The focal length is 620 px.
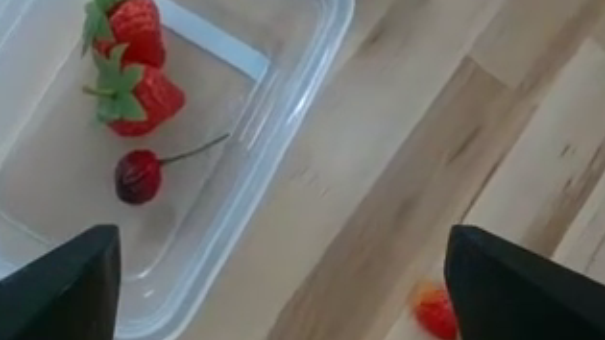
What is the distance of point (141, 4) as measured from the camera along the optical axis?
0.825 ft

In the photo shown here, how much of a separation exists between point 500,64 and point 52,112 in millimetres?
215

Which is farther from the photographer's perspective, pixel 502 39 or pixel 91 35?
pixel 502 39

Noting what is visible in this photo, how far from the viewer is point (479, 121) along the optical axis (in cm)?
30.9

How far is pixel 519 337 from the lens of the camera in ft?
0.293

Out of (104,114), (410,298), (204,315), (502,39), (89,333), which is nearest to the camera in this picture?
(89,333)

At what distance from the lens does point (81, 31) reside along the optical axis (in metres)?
0.273

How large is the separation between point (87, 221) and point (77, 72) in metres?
0.067

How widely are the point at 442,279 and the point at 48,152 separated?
186 mm

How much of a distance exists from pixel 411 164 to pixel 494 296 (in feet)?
0.677

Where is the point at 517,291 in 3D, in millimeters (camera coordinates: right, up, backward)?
(29, -17, -89)

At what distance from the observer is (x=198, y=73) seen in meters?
0.282

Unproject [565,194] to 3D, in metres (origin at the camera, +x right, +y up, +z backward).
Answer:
(0.126, -0.012, -0.313)

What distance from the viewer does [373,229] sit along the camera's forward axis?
11.43 inches

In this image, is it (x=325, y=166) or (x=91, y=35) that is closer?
(x=91, y=35)

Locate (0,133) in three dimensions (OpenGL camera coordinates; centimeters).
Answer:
(-13.1, 1.6, -25.8)

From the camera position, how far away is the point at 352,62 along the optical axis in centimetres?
29.9

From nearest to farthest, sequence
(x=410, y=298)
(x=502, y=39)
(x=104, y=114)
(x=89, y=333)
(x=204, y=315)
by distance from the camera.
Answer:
(x=89, y=333) → (x=104, y=114) → (x=204, y=315) → (x=410, y=298) → (x=502, y=39)

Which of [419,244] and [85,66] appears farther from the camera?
[419,244]

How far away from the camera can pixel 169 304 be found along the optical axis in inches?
8.62

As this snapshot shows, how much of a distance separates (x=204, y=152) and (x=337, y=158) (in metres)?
0.061

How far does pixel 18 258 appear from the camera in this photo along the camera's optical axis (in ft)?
0.827

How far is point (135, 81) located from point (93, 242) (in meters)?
0.158
